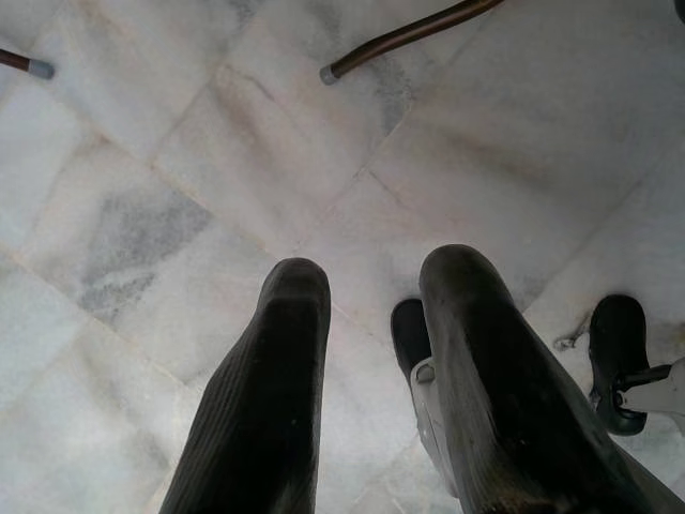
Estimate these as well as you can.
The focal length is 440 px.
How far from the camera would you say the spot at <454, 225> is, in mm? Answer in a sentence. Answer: It's roughly 648 millimetres from the lens.
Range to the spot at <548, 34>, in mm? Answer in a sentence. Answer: I'd estimate 635 millimetres.
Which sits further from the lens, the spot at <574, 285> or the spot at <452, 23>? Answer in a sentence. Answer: I'd go with the spot at <574, 285>.
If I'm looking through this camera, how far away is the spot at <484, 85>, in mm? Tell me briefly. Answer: Depth: 643 millimetres.
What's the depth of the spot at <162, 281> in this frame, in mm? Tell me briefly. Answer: About 687 millimetres.
